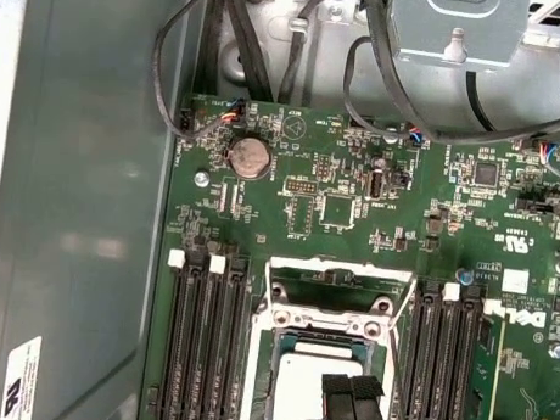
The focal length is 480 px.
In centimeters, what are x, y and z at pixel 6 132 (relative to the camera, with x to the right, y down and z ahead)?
(-6.0, -1.7, 10.9)

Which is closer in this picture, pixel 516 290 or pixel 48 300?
pixel 48 300

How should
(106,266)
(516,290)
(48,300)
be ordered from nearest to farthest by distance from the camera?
1. (48,300)
2. (106,266)
3. (516,290)

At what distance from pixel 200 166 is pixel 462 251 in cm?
14.3

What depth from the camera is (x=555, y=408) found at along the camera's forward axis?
0.243 m

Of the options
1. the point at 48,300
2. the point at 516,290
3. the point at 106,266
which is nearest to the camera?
the point at 48,300

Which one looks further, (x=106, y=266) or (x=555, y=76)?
(x=555, y=76)

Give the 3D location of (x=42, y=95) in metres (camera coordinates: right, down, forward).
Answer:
(-0.066, -0.032, 0.136)

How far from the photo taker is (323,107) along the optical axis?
0.263 metres

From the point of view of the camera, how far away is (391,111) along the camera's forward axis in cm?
25.9

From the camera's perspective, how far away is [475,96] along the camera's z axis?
24.2 centimetres

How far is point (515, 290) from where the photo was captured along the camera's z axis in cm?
24.3

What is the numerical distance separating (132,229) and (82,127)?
0.229 feet

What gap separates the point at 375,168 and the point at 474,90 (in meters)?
0.068

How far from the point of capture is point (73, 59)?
15.0cm

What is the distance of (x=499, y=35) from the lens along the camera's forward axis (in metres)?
0.161

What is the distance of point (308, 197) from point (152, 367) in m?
0.120

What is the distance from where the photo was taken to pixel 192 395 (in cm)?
25.5

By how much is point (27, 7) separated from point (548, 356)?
10.48 inches

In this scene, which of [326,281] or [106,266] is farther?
[326,281]

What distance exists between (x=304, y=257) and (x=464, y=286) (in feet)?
0.268

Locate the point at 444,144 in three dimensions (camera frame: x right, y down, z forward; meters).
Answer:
(0.086, -0.034, 0.244)

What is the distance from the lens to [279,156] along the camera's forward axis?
0.251 meters
